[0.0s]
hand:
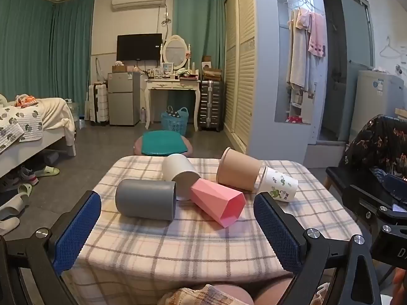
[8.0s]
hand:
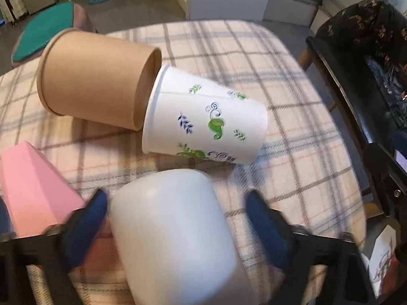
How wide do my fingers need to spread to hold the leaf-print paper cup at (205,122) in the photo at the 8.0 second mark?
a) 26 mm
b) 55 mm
b
